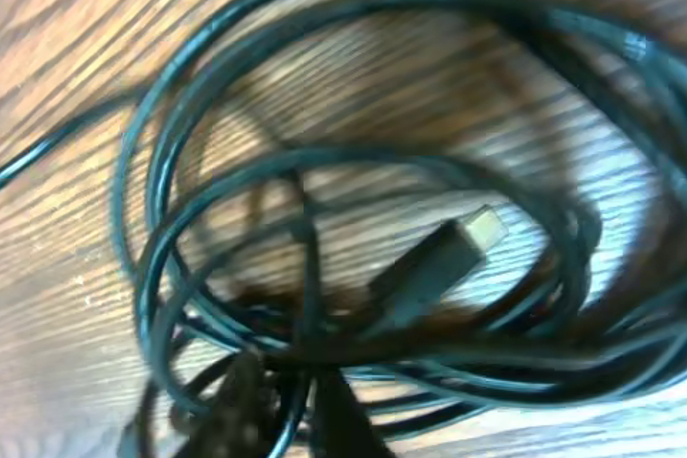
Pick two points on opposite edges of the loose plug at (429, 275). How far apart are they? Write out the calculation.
Real size ~ 1.5 cm
Endpoints: (409, 250), (444, 293)
Size in pixels = sqrt((444 - 409)**2 + (293 - 250)**2) = 55 px
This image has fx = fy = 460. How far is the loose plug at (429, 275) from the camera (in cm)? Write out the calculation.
Depth = focal length * real size / size in pixels = 460 * 1.5 / 55 = 12.5 cm
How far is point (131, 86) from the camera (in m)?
0.139
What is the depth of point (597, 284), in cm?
11.4
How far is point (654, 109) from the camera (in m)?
0.093
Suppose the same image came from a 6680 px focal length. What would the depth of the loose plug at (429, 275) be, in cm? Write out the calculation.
Depth = focal length * real size / size in pixels = 6680 * 1.5 / 55 = 182.2 cm
